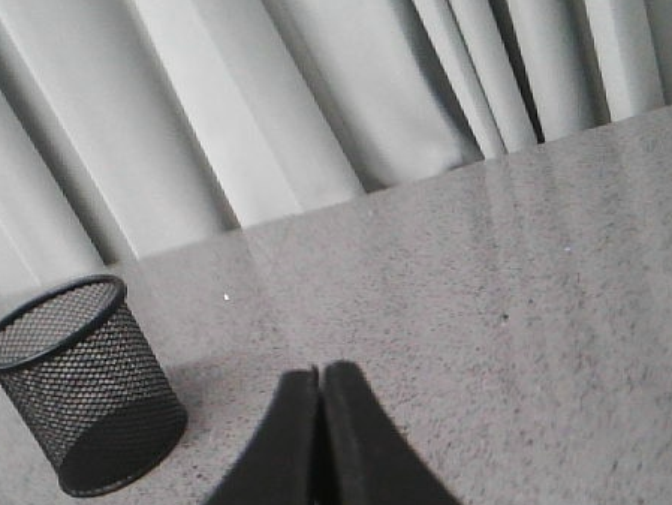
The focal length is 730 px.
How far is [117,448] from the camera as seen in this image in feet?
1.353

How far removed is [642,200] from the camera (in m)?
0.495

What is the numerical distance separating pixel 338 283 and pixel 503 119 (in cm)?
22.2

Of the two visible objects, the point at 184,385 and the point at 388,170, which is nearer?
the point at 184,385

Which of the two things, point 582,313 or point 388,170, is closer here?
point 582,313

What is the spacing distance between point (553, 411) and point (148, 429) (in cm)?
22.1

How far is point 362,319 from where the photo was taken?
486 millimetres

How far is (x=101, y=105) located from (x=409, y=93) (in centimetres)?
28.9

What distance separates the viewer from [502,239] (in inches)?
20.29

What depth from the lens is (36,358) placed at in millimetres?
373

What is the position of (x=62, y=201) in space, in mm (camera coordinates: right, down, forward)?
(-280, -52, 746)

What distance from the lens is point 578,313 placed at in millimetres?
410

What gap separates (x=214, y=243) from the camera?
0.703 meters

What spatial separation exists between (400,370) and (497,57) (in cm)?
31.9

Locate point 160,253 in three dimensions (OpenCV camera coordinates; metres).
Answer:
(-0.175, 0.001, 0.731)

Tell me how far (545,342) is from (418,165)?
341 mm

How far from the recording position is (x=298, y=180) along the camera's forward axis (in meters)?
0.692

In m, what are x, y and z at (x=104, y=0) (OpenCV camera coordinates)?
(-0.212, -0.230, 0.661)

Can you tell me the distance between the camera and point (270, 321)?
530 mm

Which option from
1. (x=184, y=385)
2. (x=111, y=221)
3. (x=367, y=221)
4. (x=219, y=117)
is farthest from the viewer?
(x=111, y=221)

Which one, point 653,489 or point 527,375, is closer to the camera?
point 653,489

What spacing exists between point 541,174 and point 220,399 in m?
0.307

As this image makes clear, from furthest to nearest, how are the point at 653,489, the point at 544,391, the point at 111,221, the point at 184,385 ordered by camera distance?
the point at 111,221, the point at 184,385, the point at 544,391, the point at 653,489
